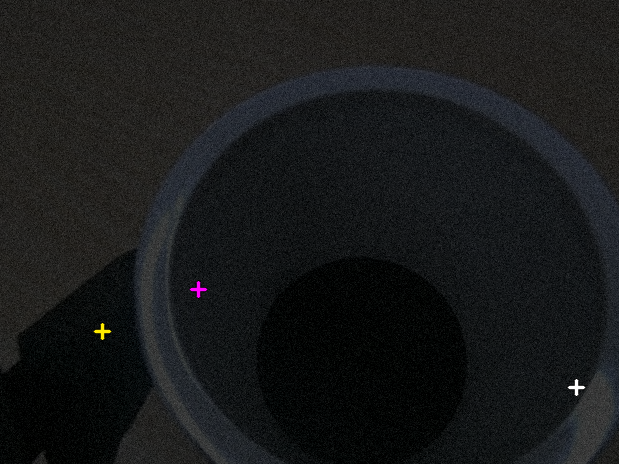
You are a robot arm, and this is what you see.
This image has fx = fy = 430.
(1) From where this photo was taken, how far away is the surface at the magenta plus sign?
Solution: About 3 in.
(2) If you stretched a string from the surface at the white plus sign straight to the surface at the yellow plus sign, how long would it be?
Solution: About 3 in.
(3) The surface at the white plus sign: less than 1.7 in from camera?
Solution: Nope.
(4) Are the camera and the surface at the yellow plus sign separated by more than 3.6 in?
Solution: Nope.
